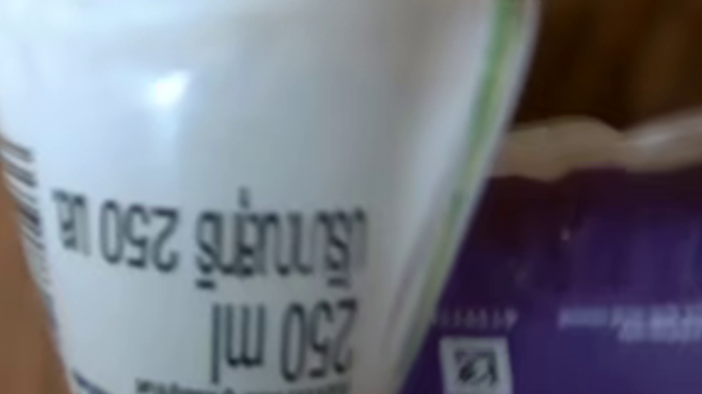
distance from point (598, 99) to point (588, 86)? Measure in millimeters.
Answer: roughly 3 mm
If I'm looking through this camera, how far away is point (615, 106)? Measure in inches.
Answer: 5.8 in or so.
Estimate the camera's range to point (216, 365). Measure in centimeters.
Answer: Maybe 5.4 cm.
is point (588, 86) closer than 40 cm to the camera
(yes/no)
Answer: Yes.
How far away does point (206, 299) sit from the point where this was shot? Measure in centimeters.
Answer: Roughly 5.3 cm.
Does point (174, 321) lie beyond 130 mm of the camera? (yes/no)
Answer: No.
